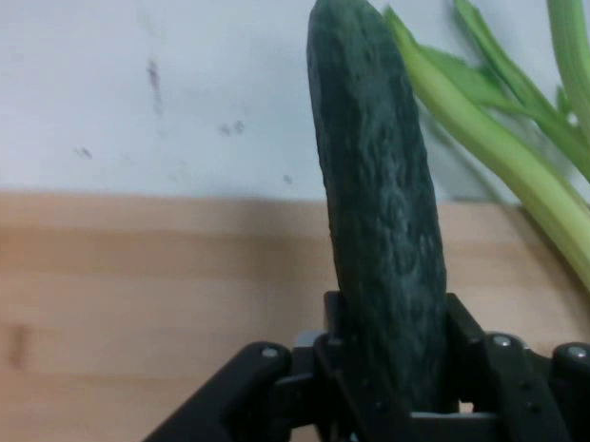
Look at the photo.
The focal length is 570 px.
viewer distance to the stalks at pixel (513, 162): 28.4 cm.
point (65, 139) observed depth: 32.4 cm.
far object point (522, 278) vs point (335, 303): Point (522, 278).
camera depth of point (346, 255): 15.0 cm.
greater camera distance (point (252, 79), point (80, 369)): Point (252, 79).
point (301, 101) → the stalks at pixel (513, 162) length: 12.2 cm.
